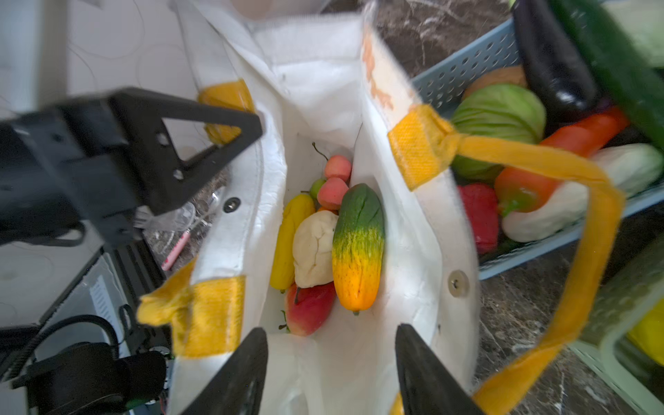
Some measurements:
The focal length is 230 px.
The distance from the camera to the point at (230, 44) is 16.6 centimetres.
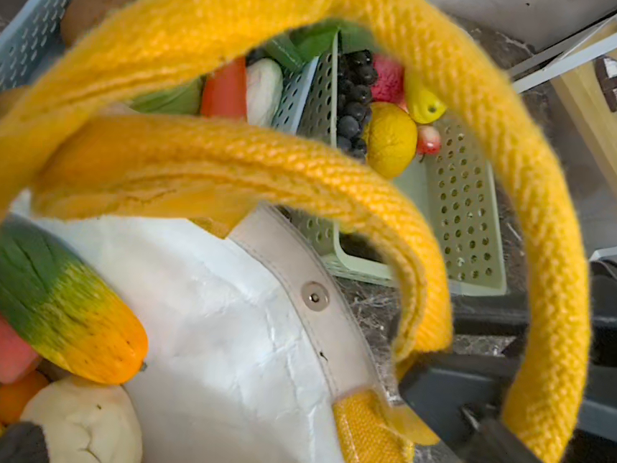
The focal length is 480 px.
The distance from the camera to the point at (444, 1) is 72.2 centimetres.
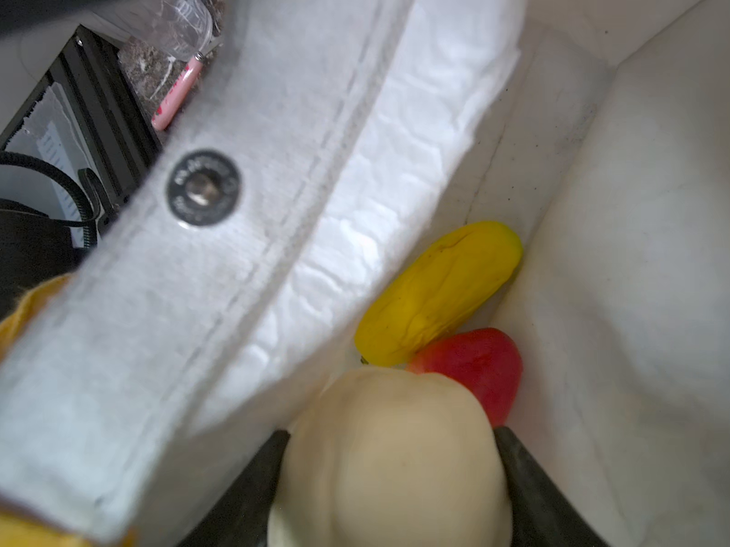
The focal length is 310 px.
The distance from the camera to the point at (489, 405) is 14.9 centimetres.
